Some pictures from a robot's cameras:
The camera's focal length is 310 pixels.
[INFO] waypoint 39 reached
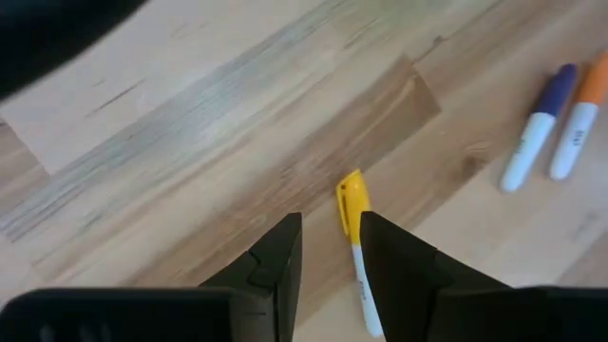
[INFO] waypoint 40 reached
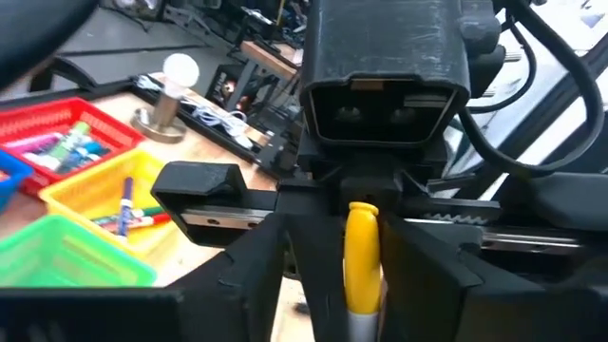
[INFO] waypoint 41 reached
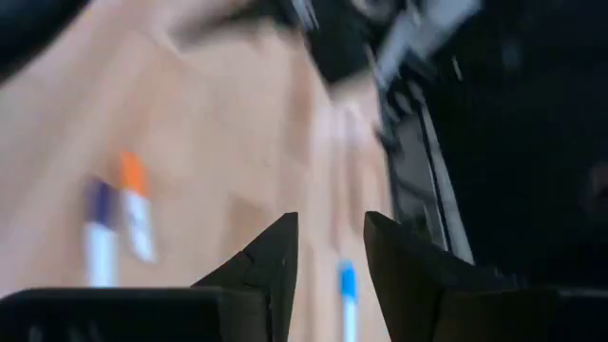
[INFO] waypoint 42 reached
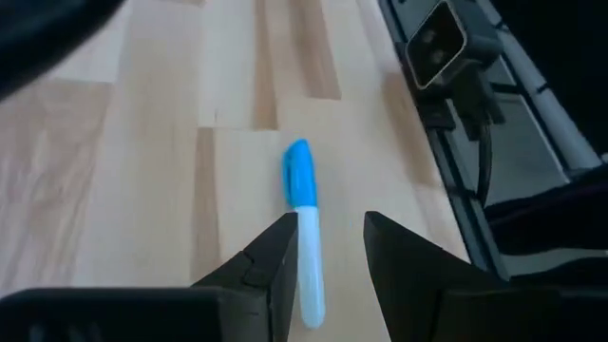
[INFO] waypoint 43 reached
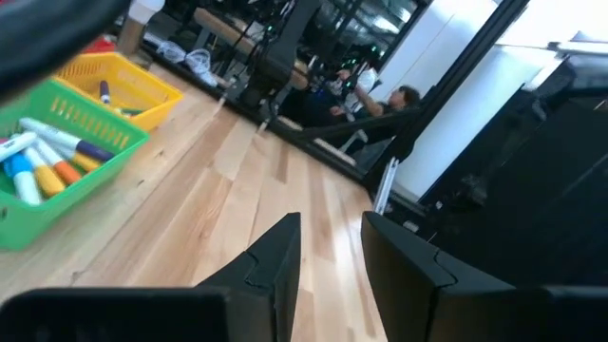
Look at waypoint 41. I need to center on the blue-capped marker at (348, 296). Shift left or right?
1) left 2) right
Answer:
2
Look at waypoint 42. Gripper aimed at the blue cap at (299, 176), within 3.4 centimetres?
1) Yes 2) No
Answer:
1
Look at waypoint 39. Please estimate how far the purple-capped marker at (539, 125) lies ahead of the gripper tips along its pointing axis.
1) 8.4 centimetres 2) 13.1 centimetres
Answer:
1
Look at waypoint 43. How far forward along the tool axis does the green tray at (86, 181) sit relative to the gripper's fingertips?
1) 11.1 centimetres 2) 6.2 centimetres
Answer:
1
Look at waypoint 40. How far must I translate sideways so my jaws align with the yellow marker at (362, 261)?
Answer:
0.8 centimetres right
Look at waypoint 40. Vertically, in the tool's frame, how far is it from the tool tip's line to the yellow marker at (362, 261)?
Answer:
0.5 centimetres down
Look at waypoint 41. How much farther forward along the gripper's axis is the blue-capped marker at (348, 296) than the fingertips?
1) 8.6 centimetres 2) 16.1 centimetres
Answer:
2
